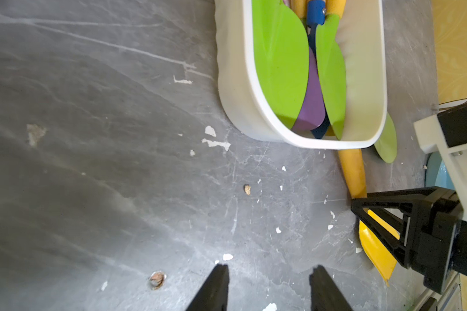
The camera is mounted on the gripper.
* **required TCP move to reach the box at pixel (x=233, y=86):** left: 1 inch, up: 3 inches and forward: 3 inches
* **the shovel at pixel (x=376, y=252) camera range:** 11 inches
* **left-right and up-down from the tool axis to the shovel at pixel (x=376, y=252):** right: 6 inches and down: 6 inches
